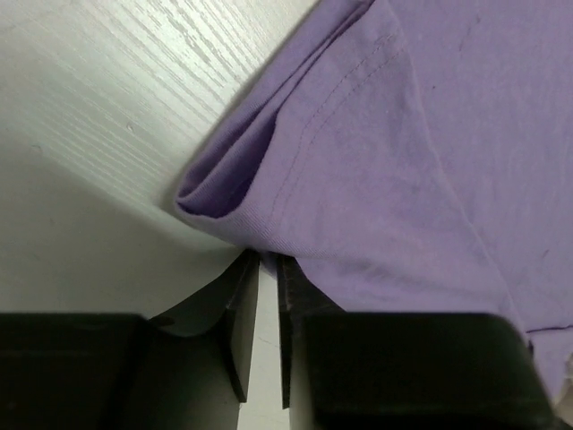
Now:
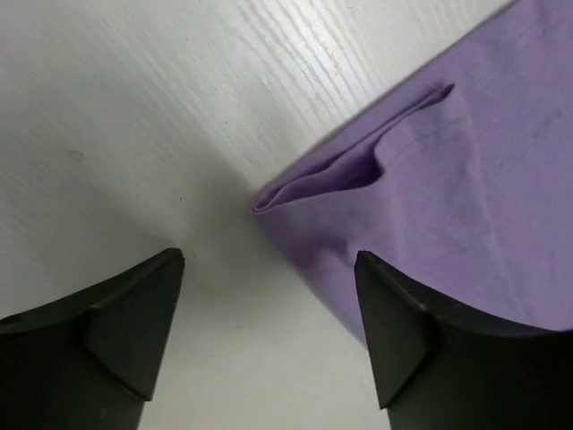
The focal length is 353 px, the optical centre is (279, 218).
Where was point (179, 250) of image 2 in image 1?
moved
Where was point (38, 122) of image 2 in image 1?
out of view
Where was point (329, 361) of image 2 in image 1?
out of view
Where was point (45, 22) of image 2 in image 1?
out of view
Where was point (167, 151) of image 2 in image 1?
out of view
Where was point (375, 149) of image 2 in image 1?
moved
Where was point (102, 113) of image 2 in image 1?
out of view
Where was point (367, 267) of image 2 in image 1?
on the gripper
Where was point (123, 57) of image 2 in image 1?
out of view
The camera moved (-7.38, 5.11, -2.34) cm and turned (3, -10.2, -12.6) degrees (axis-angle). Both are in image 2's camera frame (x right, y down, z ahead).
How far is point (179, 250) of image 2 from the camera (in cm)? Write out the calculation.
Same point in image 1: it moved, so can't triangulate
Depth by eye ≈ 14.8 cm
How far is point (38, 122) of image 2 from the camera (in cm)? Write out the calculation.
Same point in image 1: out of view, so can't triangulate
Depth by eye ≈ 11.9 cm
